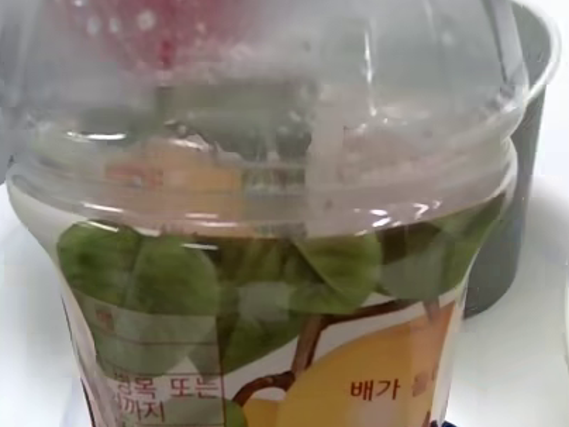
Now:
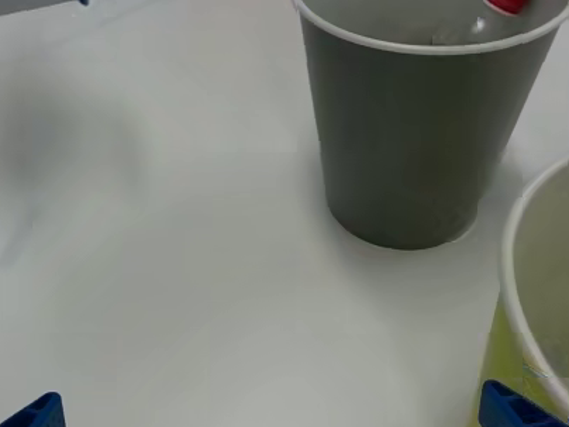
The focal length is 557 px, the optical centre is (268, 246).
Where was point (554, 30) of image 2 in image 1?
[539, 86]
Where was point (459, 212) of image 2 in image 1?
[498, 269]
